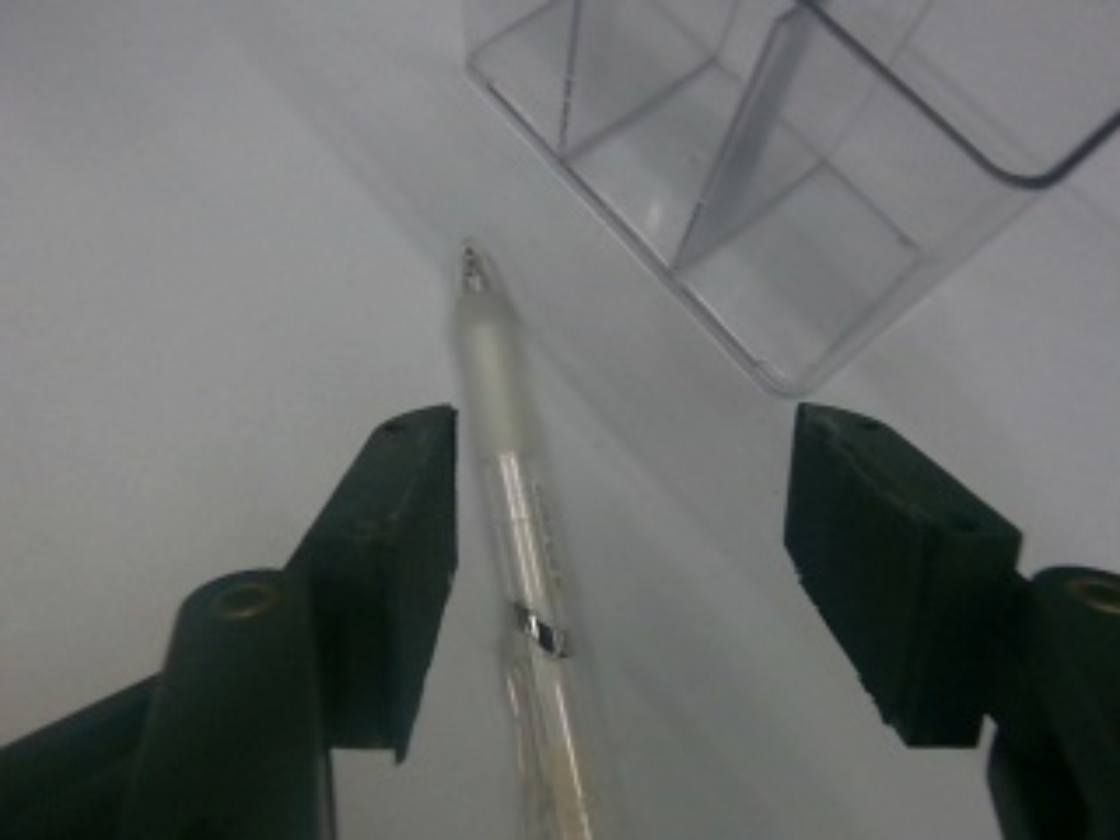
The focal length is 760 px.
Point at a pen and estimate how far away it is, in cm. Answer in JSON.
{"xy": [554, 761], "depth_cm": 14.6}
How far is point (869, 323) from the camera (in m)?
0.18
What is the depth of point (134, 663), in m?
0.15
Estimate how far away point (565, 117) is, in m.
0.20
